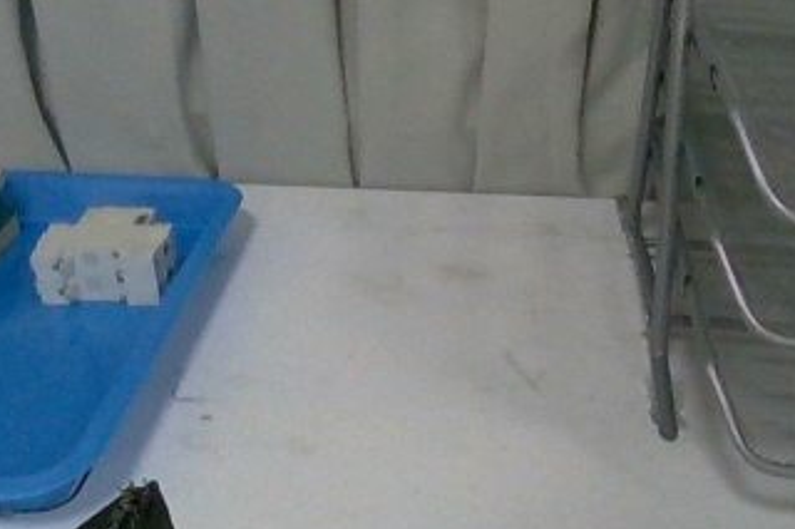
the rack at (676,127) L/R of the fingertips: Right.
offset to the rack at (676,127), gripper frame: 0.097 m to the right; 0.108 m down; 0.392 m forward.
